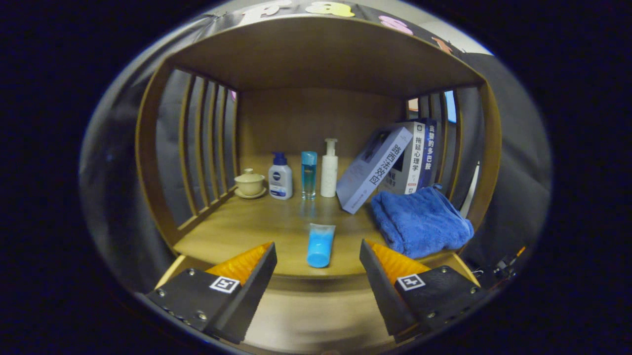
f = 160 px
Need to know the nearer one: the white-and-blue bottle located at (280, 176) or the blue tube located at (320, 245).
the blue tube
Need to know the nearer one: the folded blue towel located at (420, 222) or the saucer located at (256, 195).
the folded blue towel
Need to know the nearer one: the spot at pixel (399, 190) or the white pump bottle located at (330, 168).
the spot at pixel (399, 190)
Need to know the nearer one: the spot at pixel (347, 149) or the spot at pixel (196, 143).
the spot at pixel (196, 143)
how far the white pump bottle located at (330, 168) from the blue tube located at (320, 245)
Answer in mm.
approximately 269 mm
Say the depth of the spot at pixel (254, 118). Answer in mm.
approximately 424 mm
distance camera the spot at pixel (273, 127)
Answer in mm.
approximately 437 mm
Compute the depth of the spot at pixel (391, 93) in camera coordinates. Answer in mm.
approximately 385 mm
